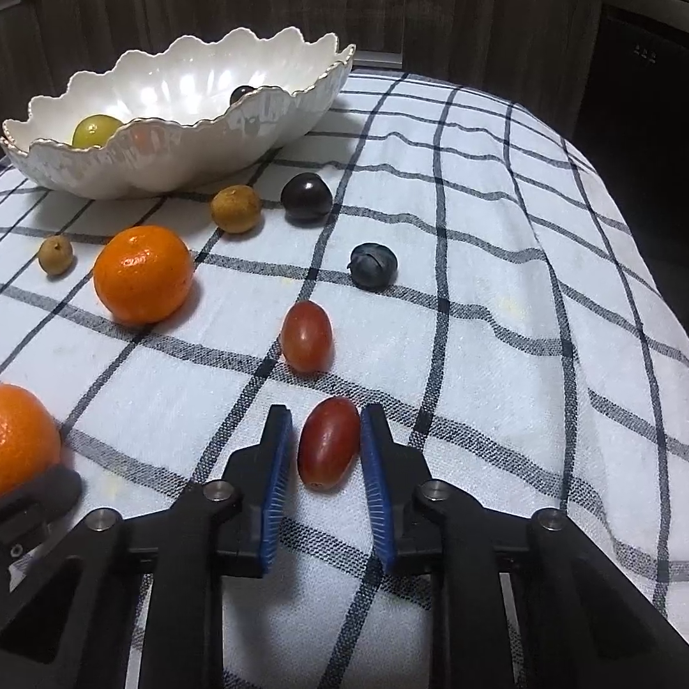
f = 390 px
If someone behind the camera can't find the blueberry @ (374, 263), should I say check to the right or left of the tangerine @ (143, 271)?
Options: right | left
right

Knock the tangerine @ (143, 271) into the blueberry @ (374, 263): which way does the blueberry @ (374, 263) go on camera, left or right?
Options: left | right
right

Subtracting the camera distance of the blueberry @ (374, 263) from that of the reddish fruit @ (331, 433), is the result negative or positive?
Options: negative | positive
negative

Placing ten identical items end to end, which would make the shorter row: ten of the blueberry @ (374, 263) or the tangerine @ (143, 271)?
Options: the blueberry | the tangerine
the blueberry

